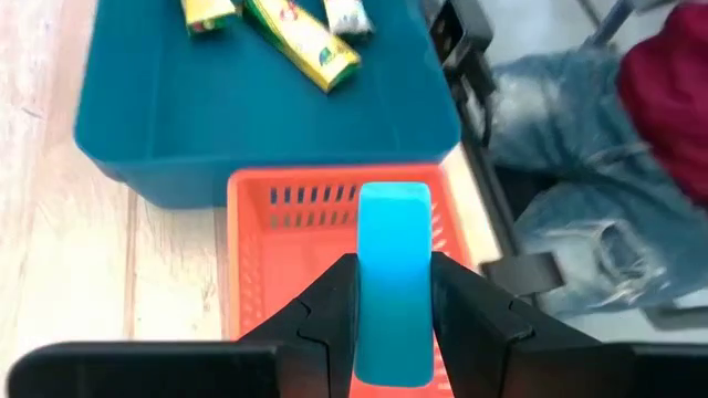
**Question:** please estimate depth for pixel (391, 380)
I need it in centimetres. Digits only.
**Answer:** 9.2

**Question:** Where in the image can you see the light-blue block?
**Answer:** (394, 254)

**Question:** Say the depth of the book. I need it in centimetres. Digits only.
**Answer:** No book in view.

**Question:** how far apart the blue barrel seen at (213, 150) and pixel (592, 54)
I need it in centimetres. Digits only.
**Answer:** Blue barrel not found.

